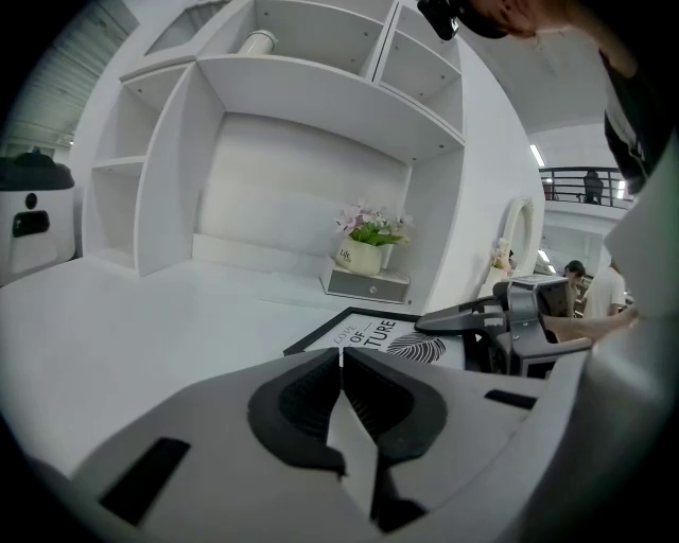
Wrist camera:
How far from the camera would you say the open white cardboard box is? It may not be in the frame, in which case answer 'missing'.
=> missing
